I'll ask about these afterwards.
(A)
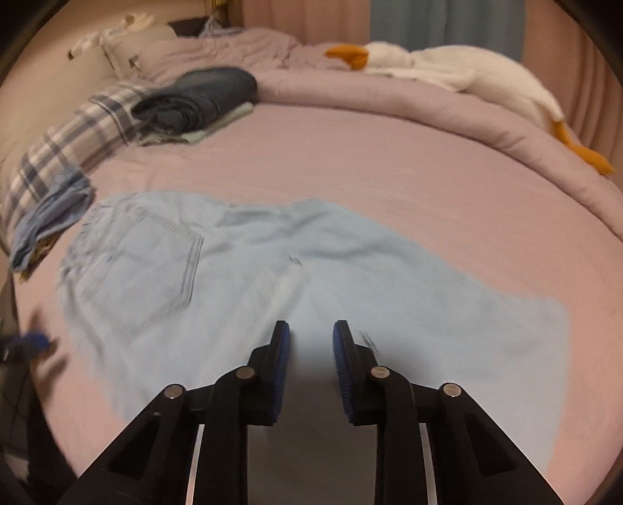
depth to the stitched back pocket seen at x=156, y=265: 0.155 metres
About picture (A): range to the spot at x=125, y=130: 0.373 metres
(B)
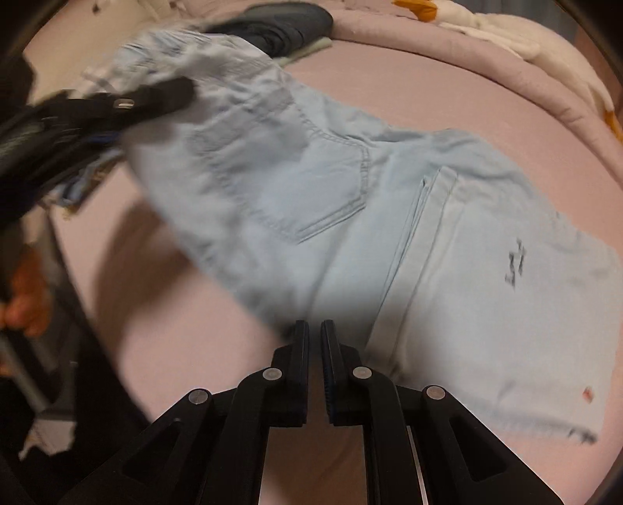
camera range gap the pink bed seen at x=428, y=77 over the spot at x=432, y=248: 0.132 metres
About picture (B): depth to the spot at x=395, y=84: 0.250 metres
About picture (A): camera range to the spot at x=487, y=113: 0.275 metres
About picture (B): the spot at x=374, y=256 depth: 0.131 metres
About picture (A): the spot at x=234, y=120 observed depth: 0.380 metres
